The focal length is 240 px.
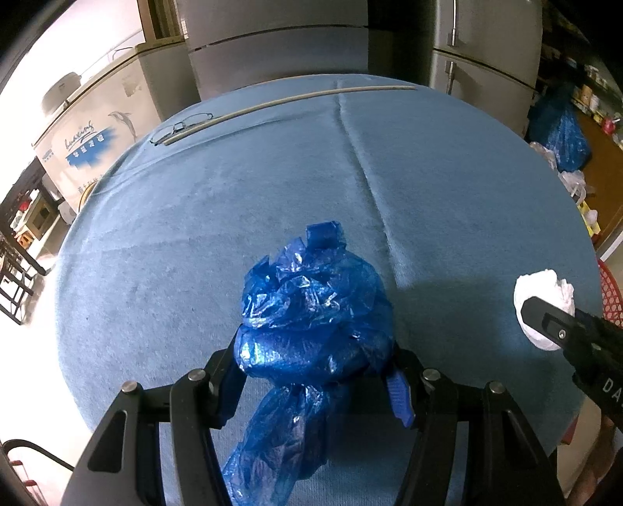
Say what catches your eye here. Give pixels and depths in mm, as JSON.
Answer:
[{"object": "blue tabletop", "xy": [448, 187], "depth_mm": 200}, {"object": "long pale rod", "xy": [287, 100], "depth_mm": 362}, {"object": "crumpled blue bag", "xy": [312, 311], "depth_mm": 79}]

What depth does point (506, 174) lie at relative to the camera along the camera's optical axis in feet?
0.705

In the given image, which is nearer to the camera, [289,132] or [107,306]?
[107,306]

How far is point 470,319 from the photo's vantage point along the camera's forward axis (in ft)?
0.422

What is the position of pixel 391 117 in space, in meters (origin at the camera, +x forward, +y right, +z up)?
(0.299, 0.123, 0.228)

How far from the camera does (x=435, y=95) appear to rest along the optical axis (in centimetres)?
40.2

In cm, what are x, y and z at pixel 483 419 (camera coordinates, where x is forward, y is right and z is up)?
(5.0, 5.6, -4.9)

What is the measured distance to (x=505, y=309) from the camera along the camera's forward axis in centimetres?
12.8

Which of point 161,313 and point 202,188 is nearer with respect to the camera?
point 161,313

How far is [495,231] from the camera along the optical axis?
0.166 m

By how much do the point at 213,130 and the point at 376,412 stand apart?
41.6 cm

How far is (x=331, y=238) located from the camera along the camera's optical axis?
0.289 ft

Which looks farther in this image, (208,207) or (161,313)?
(208,207)

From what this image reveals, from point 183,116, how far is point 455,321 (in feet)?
2.037

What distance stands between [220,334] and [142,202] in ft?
0.699

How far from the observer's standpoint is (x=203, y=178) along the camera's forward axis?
0.238m

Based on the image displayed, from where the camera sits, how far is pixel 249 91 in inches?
17.92

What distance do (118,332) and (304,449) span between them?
17.4 centimetres
